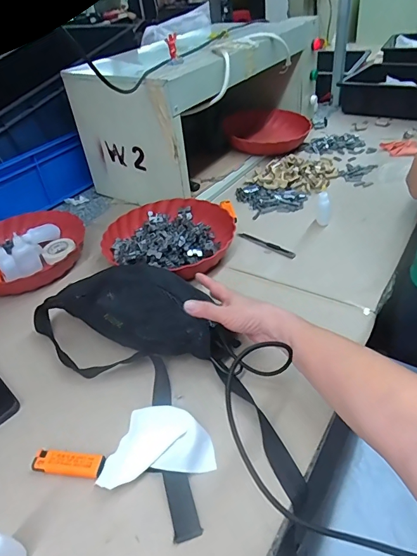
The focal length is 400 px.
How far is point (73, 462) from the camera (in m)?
0.443
